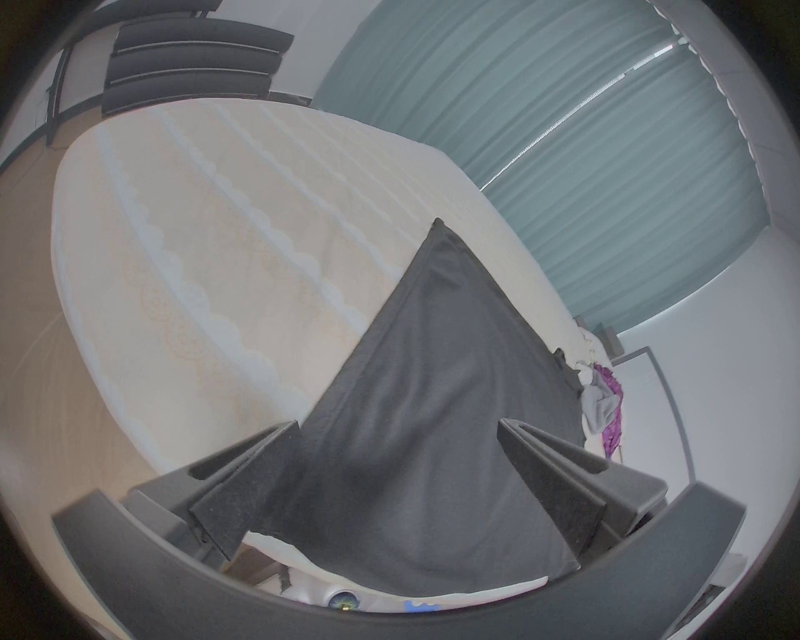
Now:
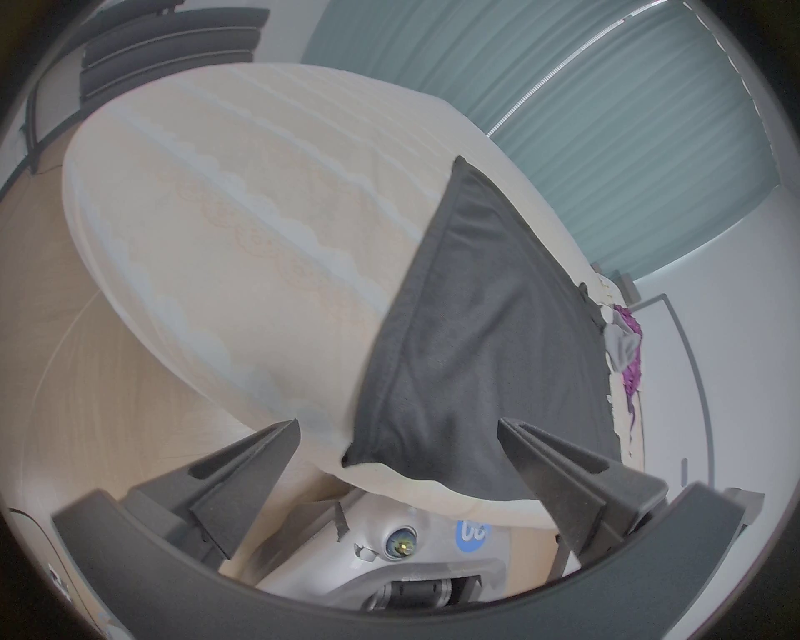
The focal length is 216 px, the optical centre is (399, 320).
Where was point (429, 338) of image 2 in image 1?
[349, 449]
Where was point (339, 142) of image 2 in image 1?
[298, 211]
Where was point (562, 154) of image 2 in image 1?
[551, 209]
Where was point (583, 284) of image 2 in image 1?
[559, 350]
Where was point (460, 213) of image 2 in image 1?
[423, 287]
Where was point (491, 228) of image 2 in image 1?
[457, 304]
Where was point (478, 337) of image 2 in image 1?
[410, 442]
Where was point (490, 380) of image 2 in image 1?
[418, 487]
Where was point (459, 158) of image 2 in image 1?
[437, 220]
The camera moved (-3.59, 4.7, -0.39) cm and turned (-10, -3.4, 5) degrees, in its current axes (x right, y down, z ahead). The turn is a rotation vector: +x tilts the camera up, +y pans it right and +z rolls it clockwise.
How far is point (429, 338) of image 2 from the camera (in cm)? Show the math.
Same point in image 1: (349, 449)
Lens distortion: too large to triangulate
Estimated depth ≈ 13.4 cm
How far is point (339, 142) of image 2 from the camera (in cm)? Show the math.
Same point in image 1: (298, 211)
Lens distortion: too large to triangulate
Estimated depth ≈ 16.6 cm
